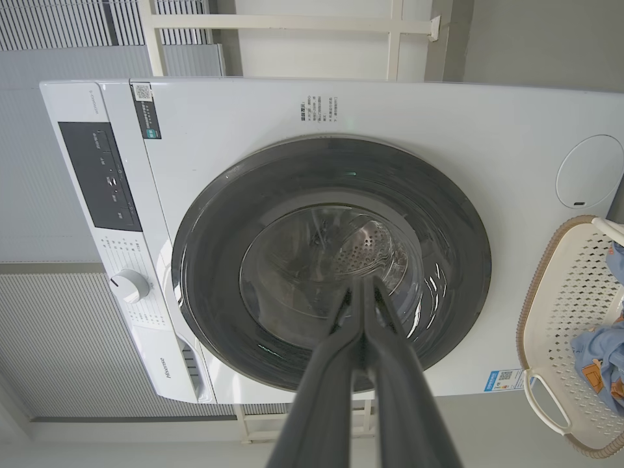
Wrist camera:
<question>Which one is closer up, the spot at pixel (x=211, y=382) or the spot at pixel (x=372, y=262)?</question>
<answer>The spot at pixel (x=372, y=262).</answer>
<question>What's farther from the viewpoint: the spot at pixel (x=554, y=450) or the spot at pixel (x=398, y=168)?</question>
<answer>The spot at pixel (x=554, y=450).</answer>
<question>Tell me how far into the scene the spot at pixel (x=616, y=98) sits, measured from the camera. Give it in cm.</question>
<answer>Around 35.5 cm.</answer>
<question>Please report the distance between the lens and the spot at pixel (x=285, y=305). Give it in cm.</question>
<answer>Around 55.9 cm.</answer>
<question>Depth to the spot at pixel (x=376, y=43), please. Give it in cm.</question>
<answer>Around 108.0 cm.</answer>
